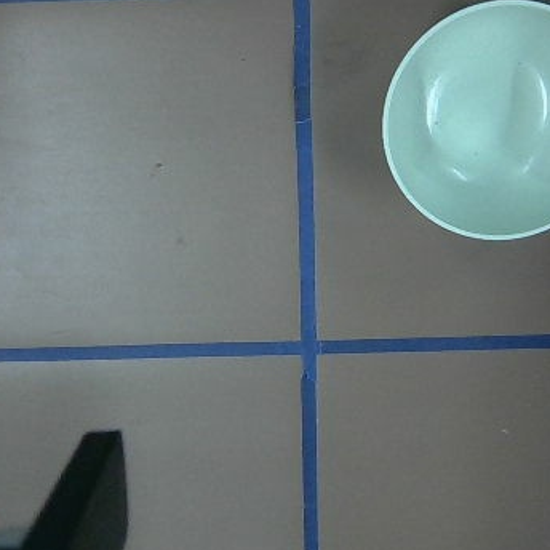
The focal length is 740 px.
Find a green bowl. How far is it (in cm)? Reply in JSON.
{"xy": [506, 99], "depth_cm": 45.9}
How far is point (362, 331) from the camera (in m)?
0.499
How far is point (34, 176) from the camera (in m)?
0.475
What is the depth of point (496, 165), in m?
0.465
